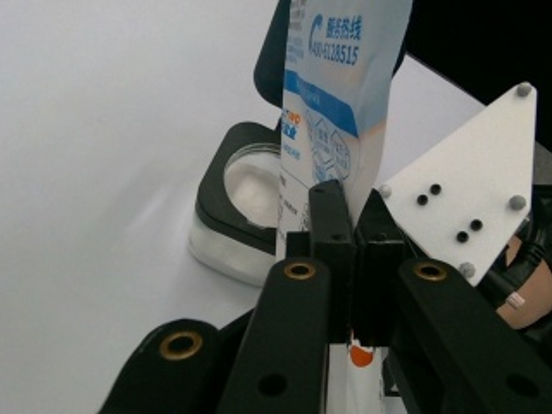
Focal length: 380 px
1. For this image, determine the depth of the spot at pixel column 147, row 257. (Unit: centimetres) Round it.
About 26 cm
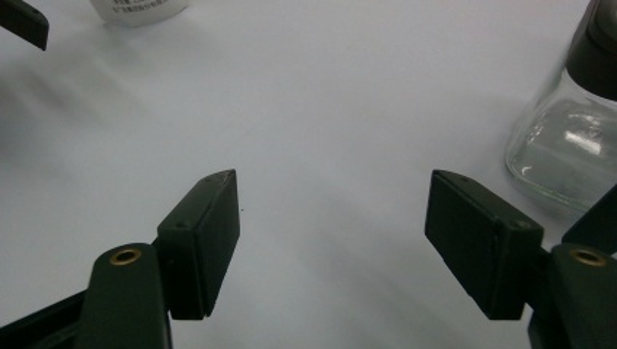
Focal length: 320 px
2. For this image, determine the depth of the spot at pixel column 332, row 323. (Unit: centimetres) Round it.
About 15 cm
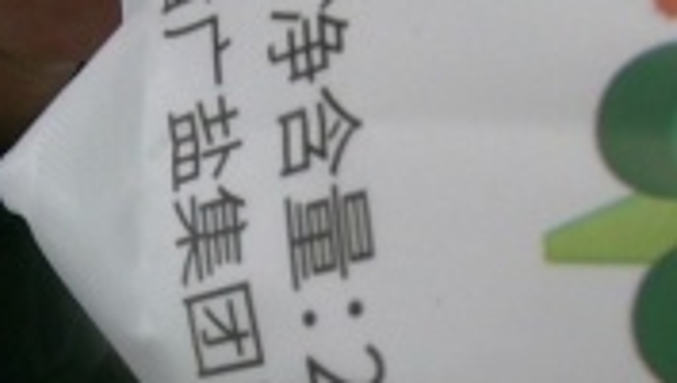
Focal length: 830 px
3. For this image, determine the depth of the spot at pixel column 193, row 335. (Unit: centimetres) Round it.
About 8 cm
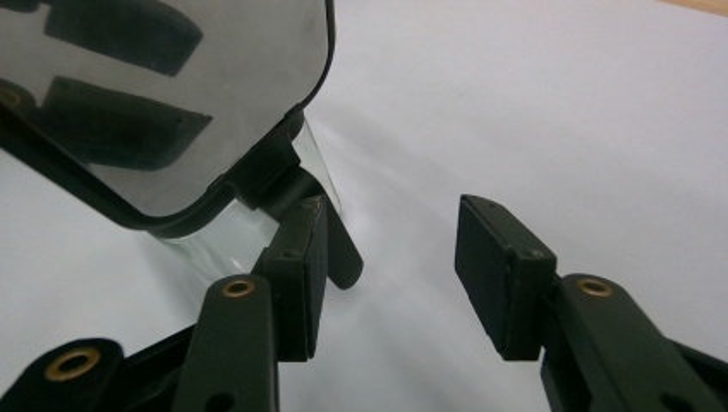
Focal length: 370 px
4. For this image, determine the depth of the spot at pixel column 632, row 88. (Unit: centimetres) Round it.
About 21 cm
